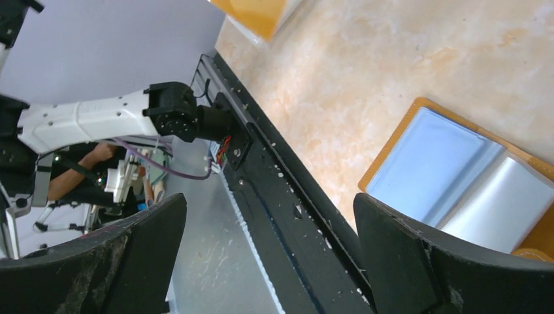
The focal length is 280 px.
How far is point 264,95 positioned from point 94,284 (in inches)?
16.81

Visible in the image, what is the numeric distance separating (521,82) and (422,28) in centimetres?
10.0

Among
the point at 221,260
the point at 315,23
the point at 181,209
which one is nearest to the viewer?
the point at 181,209

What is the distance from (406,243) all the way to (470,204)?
14.2cm

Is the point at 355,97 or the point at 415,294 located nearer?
the point at 415,294

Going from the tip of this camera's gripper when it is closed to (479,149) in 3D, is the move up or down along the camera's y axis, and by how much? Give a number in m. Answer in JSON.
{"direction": "up", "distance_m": 0.027}

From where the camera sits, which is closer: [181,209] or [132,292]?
[132,292]

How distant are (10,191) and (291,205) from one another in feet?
2.507

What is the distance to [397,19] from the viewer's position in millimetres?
283

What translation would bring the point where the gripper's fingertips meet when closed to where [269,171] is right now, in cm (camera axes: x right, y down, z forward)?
(-0.8, -0.2, 28.0)

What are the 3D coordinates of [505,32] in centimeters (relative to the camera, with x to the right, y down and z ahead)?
(16.9, -9.4, 20.7)

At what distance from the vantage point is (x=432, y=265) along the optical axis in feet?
0.249

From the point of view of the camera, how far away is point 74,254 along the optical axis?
70 millimetres

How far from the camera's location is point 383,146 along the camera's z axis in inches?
10.97

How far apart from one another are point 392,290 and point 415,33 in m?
0.250

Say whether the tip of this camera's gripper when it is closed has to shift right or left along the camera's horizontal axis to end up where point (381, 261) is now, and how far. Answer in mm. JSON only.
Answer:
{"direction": "right", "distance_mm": 45}

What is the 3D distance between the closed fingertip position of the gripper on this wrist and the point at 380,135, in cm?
17.6

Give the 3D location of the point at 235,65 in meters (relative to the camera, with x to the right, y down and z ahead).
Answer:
(-0.086, -0.191, 0.580)

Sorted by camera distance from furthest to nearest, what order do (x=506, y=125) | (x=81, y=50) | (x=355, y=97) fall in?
(x=81, y=50) → (x=355, y=97) → (x=506, y=125)

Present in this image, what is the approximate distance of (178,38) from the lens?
2.315 ft

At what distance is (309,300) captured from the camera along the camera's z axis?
0.323 m

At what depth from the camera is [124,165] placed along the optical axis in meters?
1.359

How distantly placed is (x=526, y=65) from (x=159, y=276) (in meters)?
0.261

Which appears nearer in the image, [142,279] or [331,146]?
[142,279]

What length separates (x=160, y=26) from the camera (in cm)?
67.4

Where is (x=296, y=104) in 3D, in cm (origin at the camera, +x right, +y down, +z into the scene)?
(2.8, -7.7, 39.9)

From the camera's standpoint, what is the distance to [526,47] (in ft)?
0.643
